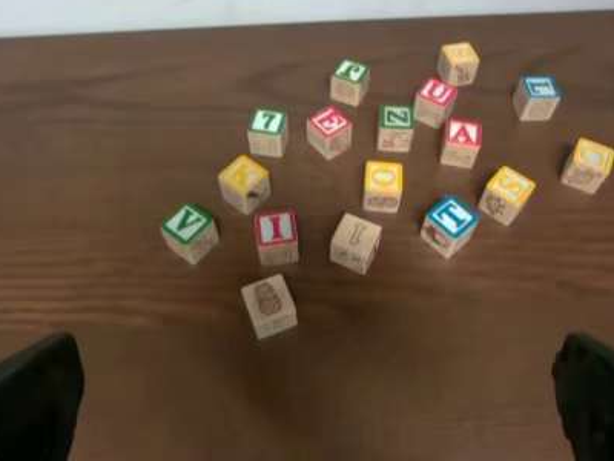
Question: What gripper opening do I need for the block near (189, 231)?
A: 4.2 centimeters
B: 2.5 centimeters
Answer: A: 4.2 centimeters

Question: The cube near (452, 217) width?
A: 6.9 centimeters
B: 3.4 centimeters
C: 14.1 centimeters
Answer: B: 3.4 centimeters

